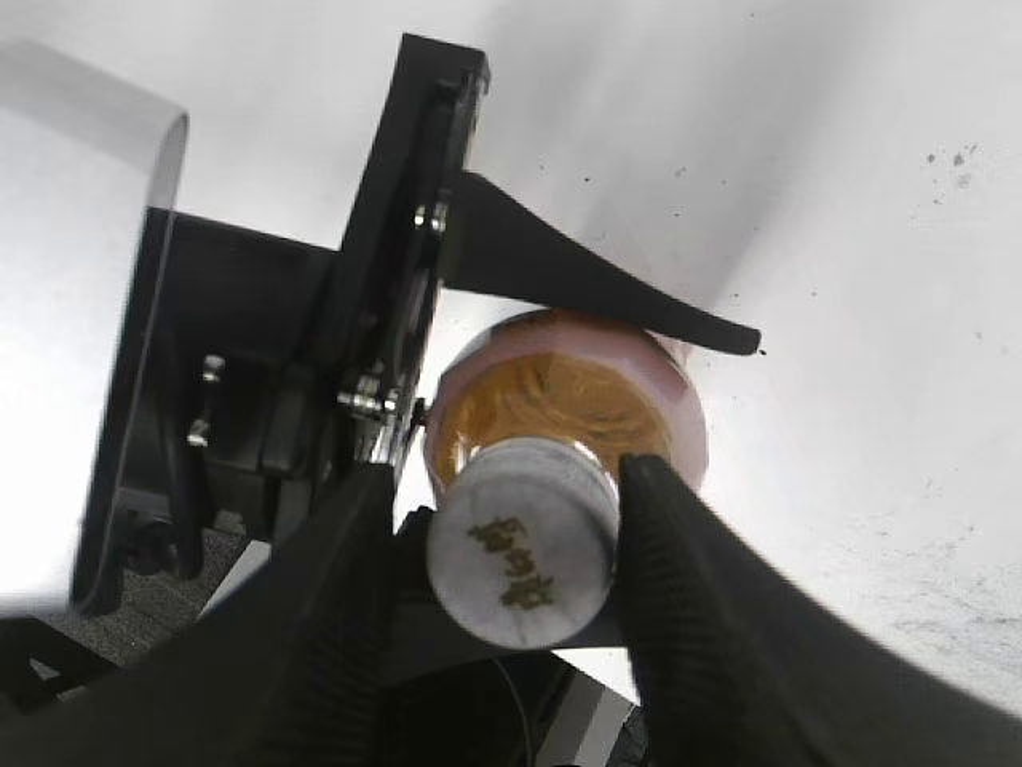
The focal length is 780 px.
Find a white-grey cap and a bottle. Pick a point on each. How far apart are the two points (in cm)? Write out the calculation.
White-grey cap: pixel (522, 528), depth ~ 11.4 cm
Bottle: pixel (559, 392), depth ~ 15.2 cm
Difference across the image ~ 1.9 cm
Depth difference = 15.2 - 11.4 = 3.8 cm
Distance = sqrt(difference across the image**2 + depth difference**2) = sqrt(1.9**2 + 3.8**2) = 4.2 cm
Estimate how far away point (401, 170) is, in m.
0.156
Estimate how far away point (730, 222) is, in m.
0.312
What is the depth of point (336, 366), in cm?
14.6
